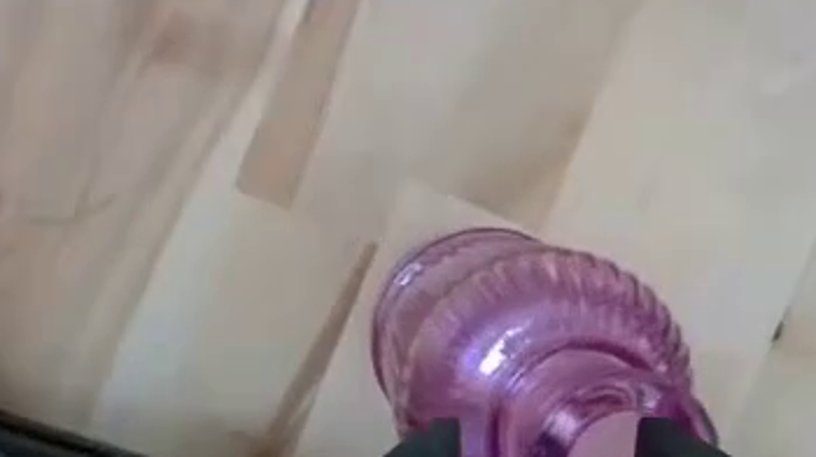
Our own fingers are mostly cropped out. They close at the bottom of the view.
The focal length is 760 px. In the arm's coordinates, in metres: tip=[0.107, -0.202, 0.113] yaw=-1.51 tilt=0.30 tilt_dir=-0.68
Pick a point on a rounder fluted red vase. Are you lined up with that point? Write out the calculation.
Rounder fluted red vase: at (528, 348)
Where the gripper would land: (542, 435)
Gap right in the image ≈ 0.002 m
Gap up in the image ≈ 0.011 m
Image right, in the arm's axes = (cos(yaw), sin(yaw)) = (cos(-1.51), sin(-1.51)) = (0.061, -0.998)
Image up, in the arm's axes = (-sin(yaw), cos(yaw)) = (0.998, 0.061)
Move = gap right · image right + gap up · image up = 0.002 · (0.061, -0.998) + 0.011 · (0.998, 0.061) = (0.011, -0.001) m
Goal = tip + move = (0.107, -0.202) + (0.011, -0.001) = (0.118, -0.203) m
Length of the move = √(0.011² + (-0.001)²) = 0.011 m
Lined up (within 0.02 m)? 0.011 < 0.02, so yes
